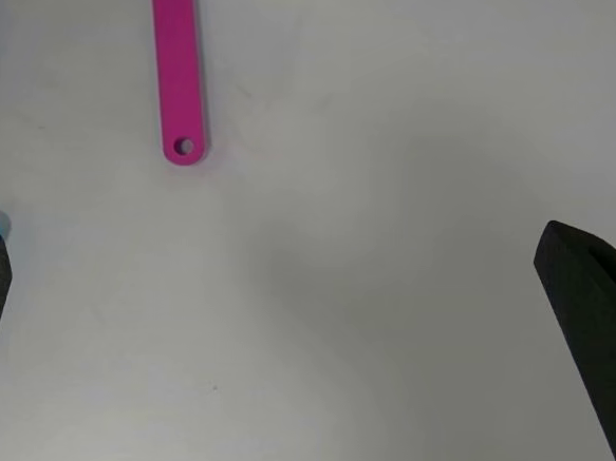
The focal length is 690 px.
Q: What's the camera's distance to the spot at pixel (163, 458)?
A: The camera is 30.5 cm from the spot at pixel (163, 458).
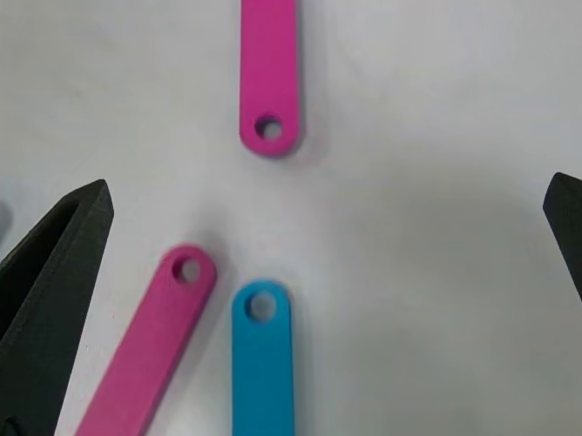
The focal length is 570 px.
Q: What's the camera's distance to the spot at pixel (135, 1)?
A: The camera is 22.2 cm from the spot at pixel (135, 1).
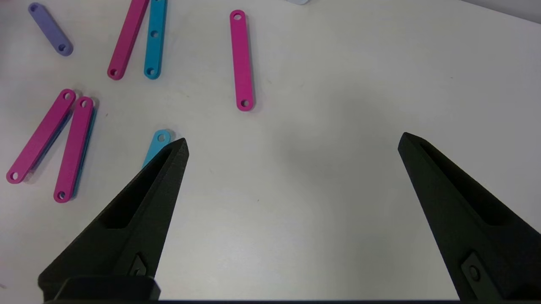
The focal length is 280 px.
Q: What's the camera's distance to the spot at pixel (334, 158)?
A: The camera is 32.4 cm from the spot at pixel (334, 158).
